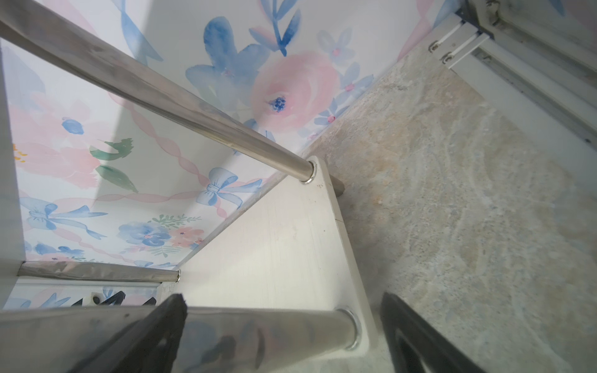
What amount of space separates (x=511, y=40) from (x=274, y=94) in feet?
0.91

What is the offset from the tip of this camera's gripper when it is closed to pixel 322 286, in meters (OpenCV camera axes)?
(0.040, 0.040, 0.109)

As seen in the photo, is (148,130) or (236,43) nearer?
(236,43)

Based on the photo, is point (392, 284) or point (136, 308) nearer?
point (136, 308)

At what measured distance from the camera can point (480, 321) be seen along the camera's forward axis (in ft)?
0.54

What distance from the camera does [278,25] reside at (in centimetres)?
26.1

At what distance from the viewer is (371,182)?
272mm

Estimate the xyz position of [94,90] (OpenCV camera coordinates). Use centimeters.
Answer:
(-26.5, -12.8, 29.5)

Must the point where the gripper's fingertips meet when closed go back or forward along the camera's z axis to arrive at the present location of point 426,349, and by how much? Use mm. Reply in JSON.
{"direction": "back", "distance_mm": 29}

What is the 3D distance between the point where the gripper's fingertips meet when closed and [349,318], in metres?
0.11

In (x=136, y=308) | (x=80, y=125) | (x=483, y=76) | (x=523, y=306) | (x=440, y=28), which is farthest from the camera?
(x=80, y=125)

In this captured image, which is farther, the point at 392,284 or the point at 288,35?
the point at 288,35

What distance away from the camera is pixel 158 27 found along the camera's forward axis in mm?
250

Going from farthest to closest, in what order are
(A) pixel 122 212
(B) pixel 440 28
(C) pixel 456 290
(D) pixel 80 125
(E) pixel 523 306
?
1. (A) pixel 122 212
2. (D) pixel 80 125
3. (B) pixel 440 28
4. (C) pixel 456 290
5. (E) pixel 523 306

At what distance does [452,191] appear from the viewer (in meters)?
0.20

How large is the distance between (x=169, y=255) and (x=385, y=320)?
0.82 metres

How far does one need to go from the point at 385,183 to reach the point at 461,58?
0.516 feet

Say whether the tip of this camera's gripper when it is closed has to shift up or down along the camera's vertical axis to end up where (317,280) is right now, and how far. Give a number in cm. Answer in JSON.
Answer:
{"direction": "down", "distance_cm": 3.8}

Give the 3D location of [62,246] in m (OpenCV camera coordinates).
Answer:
(-0.644, 0.164, 0.612)

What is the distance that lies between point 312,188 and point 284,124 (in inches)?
6.65

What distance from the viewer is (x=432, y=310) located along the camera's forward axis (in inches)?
7.46

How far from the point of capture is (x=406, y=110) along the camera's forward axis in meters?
0.26

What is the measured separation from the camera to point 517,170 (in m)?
0.17

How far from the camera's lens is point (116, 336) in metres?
0.08

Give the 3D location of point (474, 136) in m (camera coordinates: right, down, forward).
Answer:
(0.186, -0.045, 0.203)

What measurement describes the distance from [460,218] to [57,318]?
273mm

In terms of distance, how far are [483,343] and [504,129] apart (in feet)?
0.56
